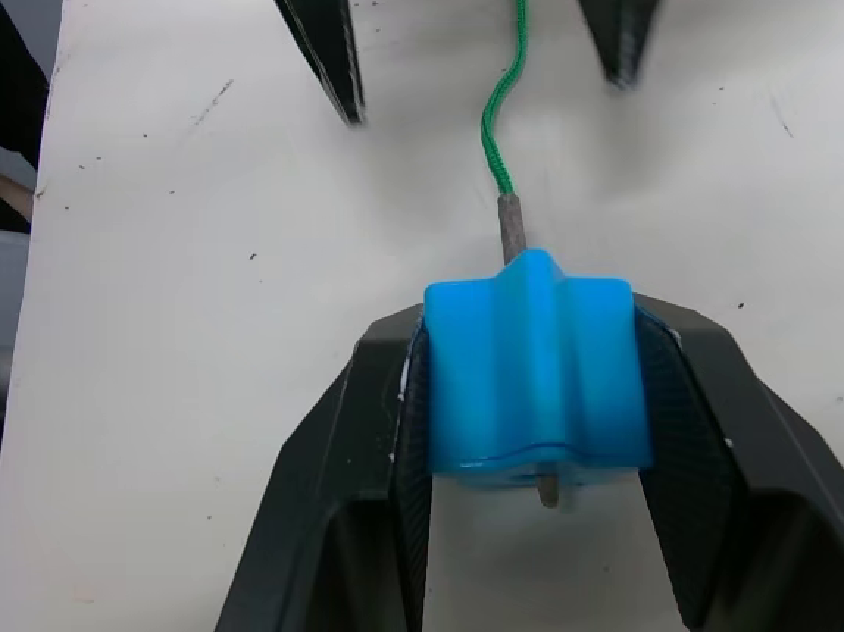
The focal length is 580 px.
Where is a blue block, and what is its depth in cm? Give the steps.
Location: (537, 388)
Edges: (517, 257), (542, 470)
Span in the image = sqrt((542 - 517)^2 + (470 - 257)^2) = 214 px
Actual span ≈ 2.9 cm
Distance from the camera = focal length * actual span / span in the image = 580 * 2.9 / 214 = 7.9 cm
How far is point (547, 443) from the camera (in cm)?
7.0
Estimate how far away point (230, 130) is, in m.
0.137
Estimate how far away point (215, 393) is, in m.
0.106
